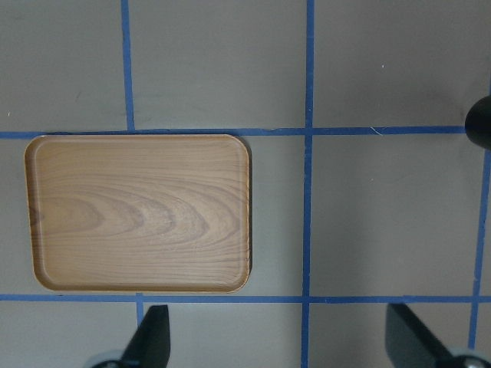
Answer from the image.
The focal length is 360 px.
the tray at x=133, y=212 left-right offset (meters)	0.176 left
